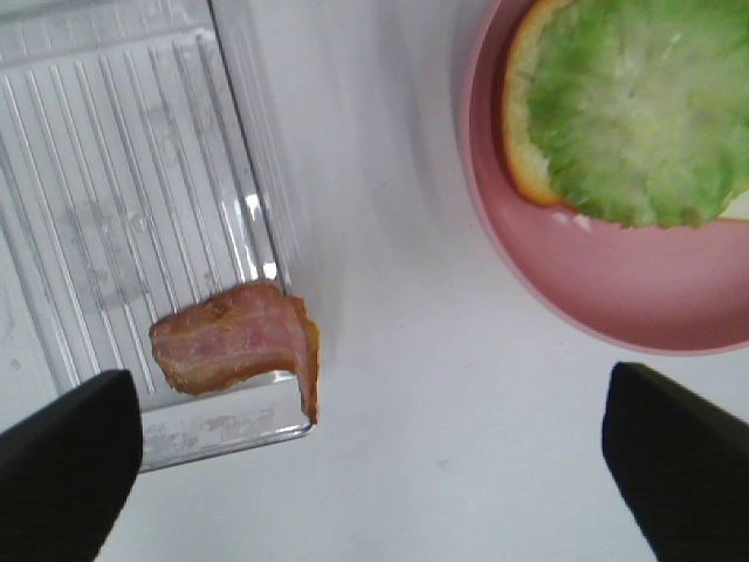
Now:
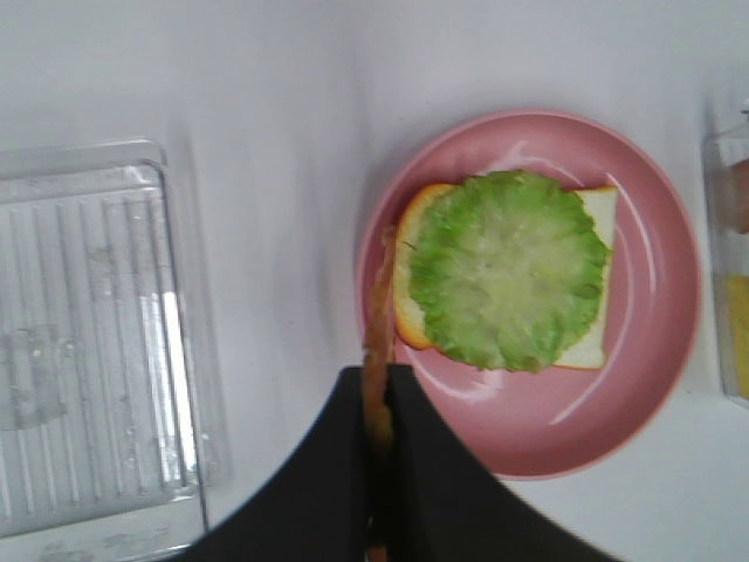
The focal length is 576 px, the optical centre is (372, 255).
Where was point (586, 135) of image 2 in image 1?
out of view
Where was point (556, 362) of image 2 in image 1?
[722, 214]
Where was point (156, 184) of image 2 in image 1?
[207, 25]
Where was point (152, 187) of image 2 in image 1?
[203, 29]
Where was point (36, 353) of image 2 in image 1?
[105, 229]
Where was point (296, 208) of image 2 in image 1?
[380, 40]
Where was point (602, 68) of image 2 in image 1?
out of view
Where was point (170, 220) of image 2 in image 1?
[230, 66]
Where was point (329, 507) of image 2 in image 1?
on the gripper
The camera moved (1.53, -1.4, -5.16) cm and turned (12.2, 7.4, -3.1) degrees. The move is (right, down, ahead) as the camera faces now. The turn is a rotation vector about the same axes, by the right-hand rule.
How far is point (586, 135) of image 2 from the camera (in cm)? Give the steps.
Match in image 1: out of view, so can't triangulate
Depth by eye ~ 33.4 cm
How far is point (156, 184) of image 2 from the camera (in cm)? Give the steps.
Match in image 1: (207, 25)
Lens distortion: small
Corrected for the turn = (207, 25) rotated by (-12.2, -7.4, 3.1) degrees = (145, 141)
Disparity in y = 141 - 184 = -43 px
Pixels from centre = 141 - 255 = -114 px
Depth = (focal length * move down - pixels from centre * move ahead) / disparity = (576 * (-1.4) - (-114) * (-5.16)) / (-43) = (-806.4 - 588.24) / (-43) = -1394.64 / (-43) = 32.4 cm
